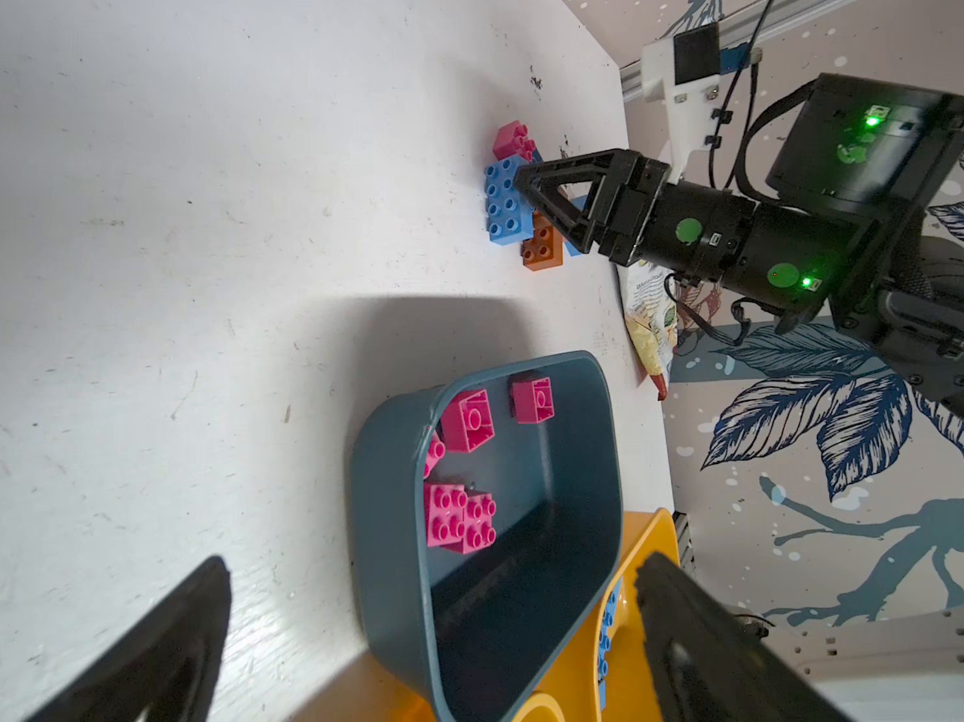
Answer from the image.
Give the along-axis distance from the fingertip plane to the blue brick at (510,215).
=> 29.9 cm
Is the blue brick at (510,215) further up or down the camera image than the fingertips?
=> up
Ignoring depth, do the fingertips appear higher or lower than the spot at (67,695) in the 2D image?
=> higher
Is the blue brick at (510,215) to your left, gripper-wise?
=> no
